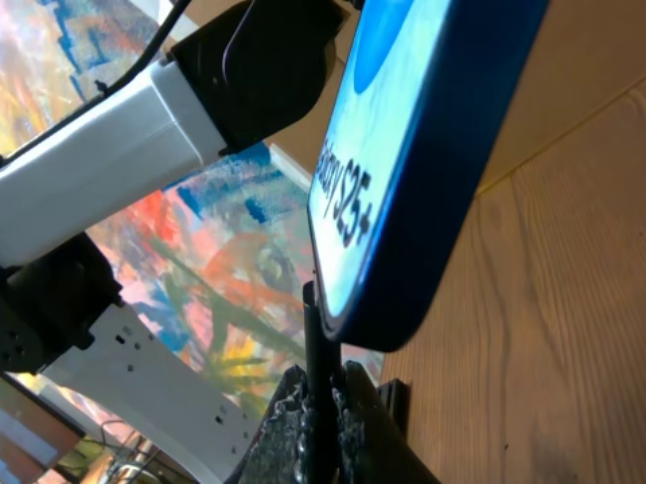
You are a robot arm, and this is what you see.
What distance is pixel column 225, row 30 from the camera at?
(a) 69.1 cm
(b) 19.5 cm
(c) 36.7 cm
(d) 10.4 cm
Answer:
(b) 19.5 cm
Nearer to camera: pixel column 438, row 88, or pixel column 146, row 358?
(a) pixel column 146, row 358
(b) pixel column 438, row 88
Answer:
(b) pixel column 438, row 88
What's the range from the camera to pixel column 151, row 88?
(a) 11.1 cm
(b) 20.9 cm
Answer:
(b) 20.9 cm
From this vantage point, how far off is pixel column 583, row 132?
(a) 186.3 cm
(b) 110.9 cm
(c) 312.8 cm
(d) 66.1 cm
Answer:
(d) 66.1 cm
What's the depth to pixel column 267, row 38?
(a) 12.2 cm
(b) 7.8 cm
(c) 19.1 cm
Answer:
(c) 19.1 cm
